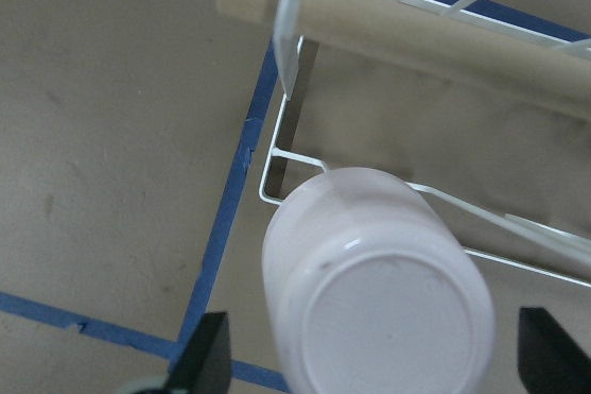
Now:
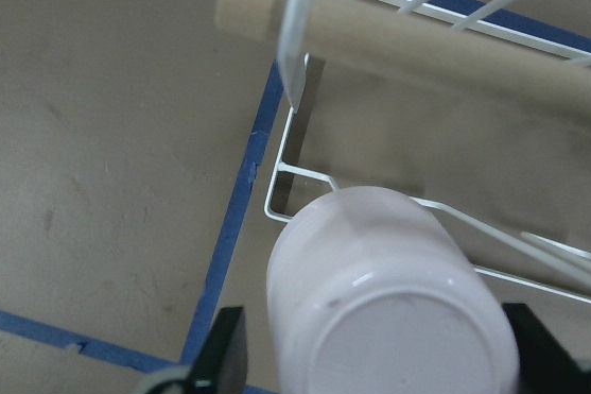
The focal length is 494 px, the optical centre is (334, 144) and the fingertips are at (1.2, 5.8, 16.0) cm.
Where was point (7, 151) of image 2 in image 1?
[8, 137]
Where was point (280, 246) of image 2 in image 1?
[275, 223]
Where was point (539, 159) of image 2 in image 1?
[523, 144]
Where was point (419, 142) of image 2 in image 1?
[408, 128]
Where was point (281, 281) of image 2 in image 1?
[276, 252]
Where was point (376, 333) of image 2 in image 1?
[365, 292]
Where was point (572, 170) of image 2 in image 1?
[554, 155]
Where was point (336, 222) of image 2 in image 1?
[328, 197]
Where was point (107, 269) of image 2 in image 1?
[107, 251]
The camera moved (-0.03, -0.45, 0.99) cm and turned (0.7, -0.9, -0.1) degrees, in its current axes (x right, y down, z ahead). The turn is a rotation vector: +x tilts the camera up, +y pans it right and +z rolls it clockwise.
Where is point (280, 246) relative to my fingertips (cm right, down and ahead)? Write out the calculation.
Same point in image 1: (275, 223)
Lens distortion: small
Without the rotation = (275, 223) rotated by (-0.7, 0.9, 0.1) degrees = (283, 229)
Shift in y = 229 - 246 = -17 px
Pixels from centre = 229 - 144 = 85 px
Depth = (focal length * move down - pixels from centre * move ahead) / shift = (494 * (-0.45) - 85 * 0.99) / (-17) = (-222.3 - 84.15) / (-17) = -306.45 / (-17) = 18.0 cm
Right of the camera = (x - centre x) * depth / focal length = (280 - 334) * 18.0 / 494 = -2.0 cm
Down from the camera = (y - centre y) * depth / focal length = (246 - 144) * 18.0 / 494 = 3.7 cm
From the fingertips = (right, down, depth) - fingertips = (-2.0, 3.7, 18.0) - (1.2, 5.8, 16.0) = (-3.2, -2.1, 2.0) cm
Is that point where the fingertips would close? no
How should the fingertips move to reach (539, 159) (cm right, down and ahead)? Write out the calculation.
Same point in image 1: (523, 144)
Lens distortion: small
Without the rotation = (523, 144) rotated by (-0.7, 0.9, 0.1) degrees = (532, 150)
Shift in y = 150 - 159 = -9 px, too small to triangulate
Depth: about 27.5 cm
Right of the camera = (x - centre x) * depth / focal length = (539 - 334) * 27.5 / 494 = 11.4 cm
Down from the camera = (y - centre y) * depth / focal length = (159 - 144) * 27.5 / 494 = 0.8 cm
From the fingertips = (right, down, depth) - fingertips = (11.4, 0.8, 27.5) - (1.2, 5.8, 16.0) = (10.2, -5.0, 11.5) cm
Is that point where the fingertips would close? no
